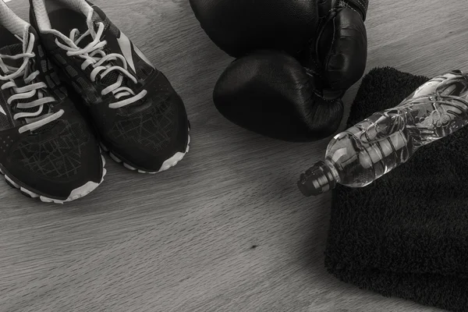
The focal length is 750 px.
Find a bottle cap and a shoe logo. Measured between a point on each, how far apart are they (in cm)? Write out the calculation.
Bottle cap: pixel (317, 180), depth ≈ 95.6 cm
Shoe logo: pixel (126, 50), depth ≈ 104.5 cm
Offset across the image ≈ 31.2 cm
Depth offset = 104.5 − 95.6 = 8.9 cm
Total distance = √(offset across the image² + depth offset²) = √(31.2² + 8.9²) = 32.4 cm
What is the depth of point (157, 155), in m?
1.012
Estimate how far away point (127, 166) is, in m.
1.033
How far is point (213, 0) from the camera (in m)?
0.989
